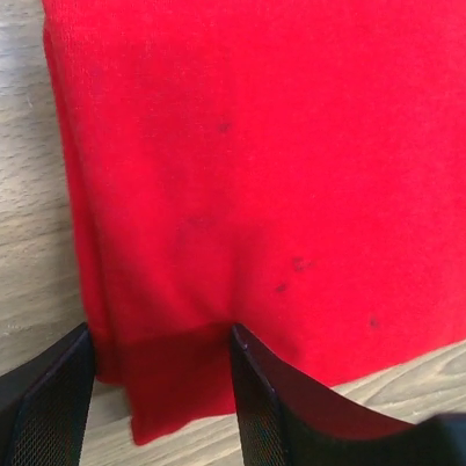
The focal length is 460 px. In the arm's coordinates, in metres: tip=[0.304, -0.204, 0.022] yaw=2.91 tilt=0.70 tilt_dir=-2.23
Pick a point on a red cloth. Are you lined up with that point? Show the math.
Red cloth: at (306, 168)
Where the gripper would land if lowered straight down: (161, 328)
Error right in the picture ≈ 0.050 m
Error up in the picture ≈ 0.051 m
Picture right, in the arm's axes = (cos(yaw), sin(yaw)) = (cos(2.91), sin(2.91)) = (-0.973, 0.230)
Picture up, in the arm's axes = (-sin(yaw), cos(yaw)) = (-0.230, -0.973)
Move = error right × picture right + error up × picture up = 0.050 × (-0.973, 0.230) + 0.051 × (-0.230, -0.973) = (-0.060, -0.038) m
New position = tip + move = (0.304, -0.204) + (-0.060, -0.038) = (0.244, -0.242) m
Length of the move = √((-0.060)² + (-0.038)²) = 0.071 m
Lined up (within 0.02 m)? 0.071 ≥ 0.02, so no
